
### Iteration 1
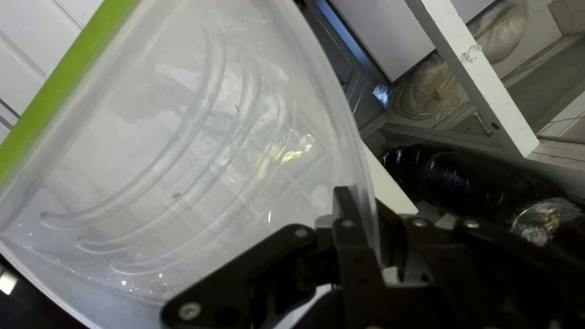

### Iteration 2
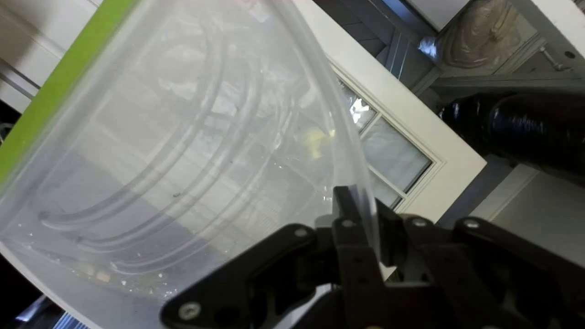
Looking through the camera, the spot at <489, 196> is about 1.84m away.
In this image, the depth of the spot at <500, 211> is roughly 1.73m.
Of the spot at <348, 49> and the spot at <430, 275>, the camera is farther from the spot at <348, 49>.
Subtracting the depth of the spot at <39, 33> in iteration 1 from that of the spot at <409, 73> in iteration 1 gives 1.11m.
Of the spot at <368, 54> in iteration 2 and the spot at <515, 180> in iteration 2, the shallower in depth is the spot at <368, 54> in iteration 2.
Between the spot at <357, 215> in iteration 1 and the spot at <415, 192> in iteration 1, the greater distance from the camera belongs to the spot at <415, 192> in iteration 1.
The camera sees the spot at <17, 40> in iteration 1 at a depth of 1.03m.
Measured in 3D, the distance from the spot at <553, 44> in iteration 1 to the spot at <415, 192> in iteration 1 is 1.65m.
